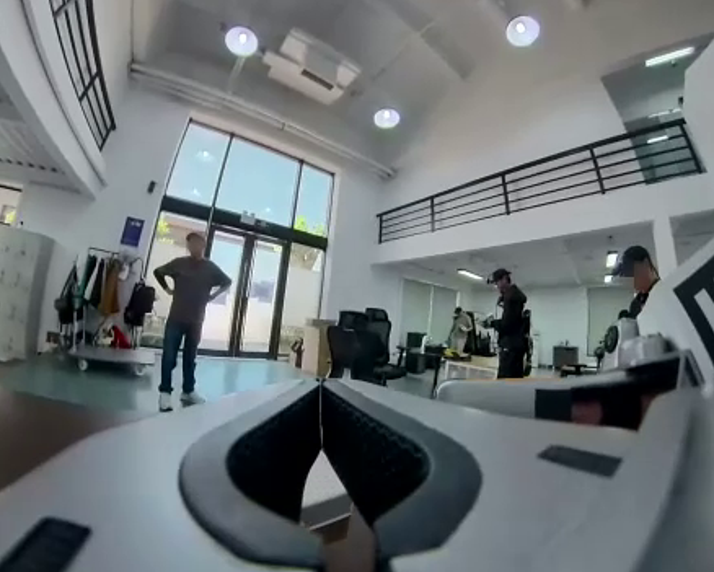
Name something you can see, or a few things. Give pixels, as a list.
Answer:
- beige box (325, 499)

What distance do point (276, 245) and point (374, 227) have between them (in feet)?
8.678

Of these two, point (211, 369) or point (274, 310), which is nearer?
point (211, 369)

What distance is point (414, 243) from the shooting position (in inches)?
210.39

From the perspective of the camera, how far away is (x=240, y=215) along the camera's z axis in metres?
4.359

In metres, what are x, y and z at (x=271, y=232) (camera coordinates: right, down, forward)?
(-1.781, -1.118, 4.825)

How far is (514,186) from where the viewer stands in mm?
3842

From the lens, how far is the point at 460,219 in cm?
465.5

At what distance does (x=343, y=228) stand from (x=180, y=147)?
3957 millimetres

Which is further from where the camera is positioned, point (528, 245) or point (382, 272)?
point (382, 272)

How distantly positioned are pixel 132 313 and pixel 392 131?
7054 mm

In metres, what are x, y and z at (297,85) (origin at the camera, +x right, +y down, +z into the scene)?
(-1.054, -3.888, 3.750)

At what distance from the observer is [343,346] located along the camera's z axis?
2240 mm

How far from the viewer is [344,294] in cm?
571.1

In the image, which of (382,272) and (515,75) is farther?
(382,272)

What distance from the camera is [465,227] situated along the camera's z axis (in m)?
4.458

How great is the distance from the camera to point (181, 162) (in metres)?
3.535

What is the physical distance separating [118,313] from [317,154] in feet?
16.894
